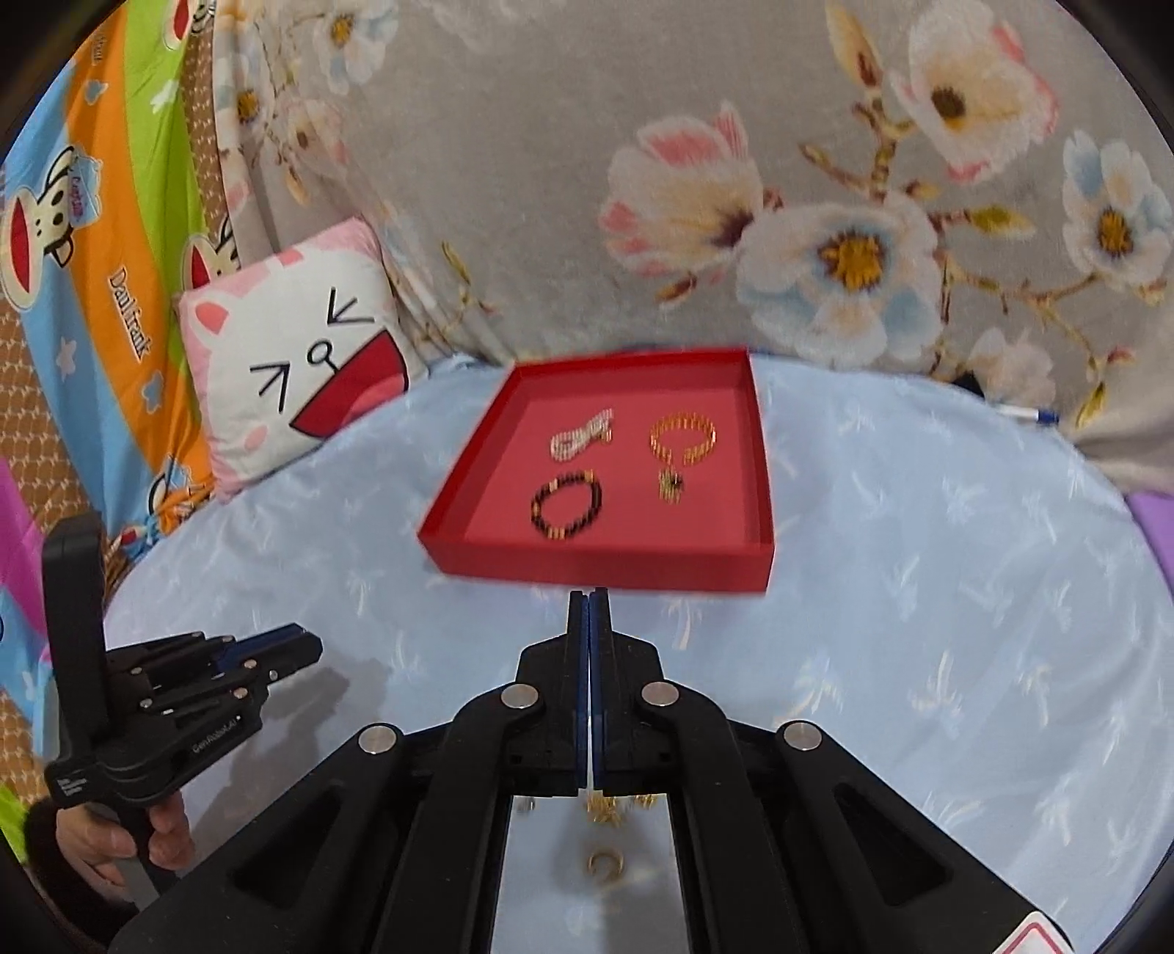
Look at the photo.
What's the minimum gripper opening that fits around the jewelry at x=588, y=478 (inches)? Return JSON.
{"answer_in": 2.5}
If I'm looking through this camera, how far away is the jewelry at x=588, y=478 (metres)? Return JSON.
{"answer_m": 0.382}
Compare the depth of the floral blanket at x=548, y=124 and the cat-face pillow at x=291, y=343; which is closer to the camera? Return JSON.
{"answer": "floral blanket"}
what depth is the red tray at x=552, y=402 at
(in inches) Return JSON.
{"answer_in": 19.0}
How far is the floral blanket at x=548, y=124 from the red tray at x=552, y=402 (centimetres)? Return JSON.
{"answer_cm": 30.7}
